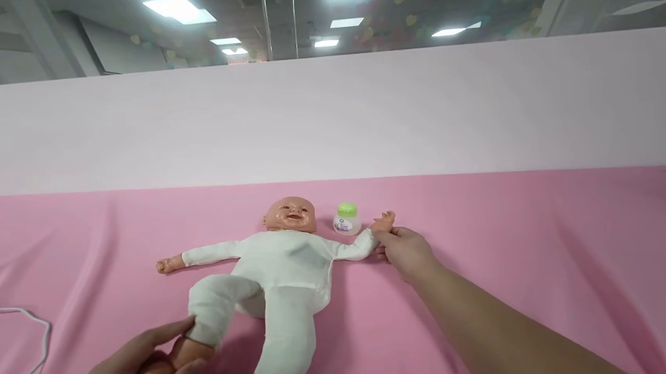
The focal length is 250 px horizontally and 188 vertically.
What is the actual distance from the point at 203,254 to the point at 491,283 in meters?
0.509

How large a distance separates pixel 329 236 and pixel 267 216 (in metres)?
0.161

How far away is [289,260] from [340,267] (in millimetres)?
112

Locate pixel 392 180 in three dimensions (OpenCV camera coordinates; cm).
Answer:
(19.2, -2.5, 86.9)

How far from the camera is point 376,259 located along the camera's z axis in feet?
1.483

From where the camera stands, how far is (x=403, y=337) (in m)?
0.311

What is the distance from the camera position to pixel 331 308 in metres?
0.351

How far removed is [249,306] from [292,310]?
0.094m

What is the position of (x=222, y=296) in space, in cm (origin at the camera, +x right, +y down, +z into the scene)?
(-12.9, 17.0, 25.7)

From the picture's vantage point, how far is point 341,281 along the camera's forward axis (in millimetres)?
407

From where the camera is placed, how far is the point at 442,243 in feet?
1.768

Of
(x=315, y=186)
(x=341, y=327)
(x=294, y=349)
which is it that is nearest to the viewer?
(x=294, y=349)

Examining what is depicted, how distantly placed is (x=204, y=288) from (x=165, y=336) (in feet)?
0.223

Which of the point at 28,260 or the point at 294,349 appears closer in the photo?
the point at 294,349

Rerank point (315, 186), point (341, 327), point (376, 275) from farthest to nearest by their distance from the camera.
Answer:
point (315, 186) > point (376, 275) > point (341, 327)

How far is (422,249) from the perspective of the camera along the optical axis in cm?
38.6

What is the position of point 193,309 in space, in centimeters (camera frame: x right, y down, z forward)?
(-15.7, 18.4, 24.2)

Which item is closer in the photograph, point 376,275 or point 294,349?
point 294,349

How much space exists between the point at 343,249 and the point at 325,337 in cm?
18.5

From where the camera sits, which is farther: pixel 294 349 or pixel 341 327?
pixel 341 327

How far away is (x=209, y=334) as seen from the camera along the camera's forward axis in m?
0.228

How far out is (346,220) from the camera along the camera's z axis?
20.75 inches

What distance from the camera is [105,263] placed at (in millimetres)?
435
